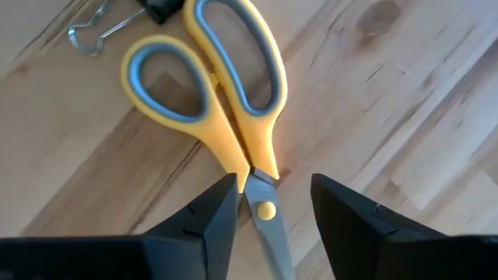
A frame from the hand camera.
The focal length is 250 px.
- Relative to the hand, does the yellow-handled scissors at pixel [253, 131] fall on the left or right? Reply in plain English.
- For the yellow-handled scissors at pixel [253, 131], it's left.
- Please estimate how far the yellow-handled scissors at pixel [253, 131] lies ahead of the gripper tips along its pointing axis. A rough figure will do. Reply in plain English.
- Close to 3 cm.
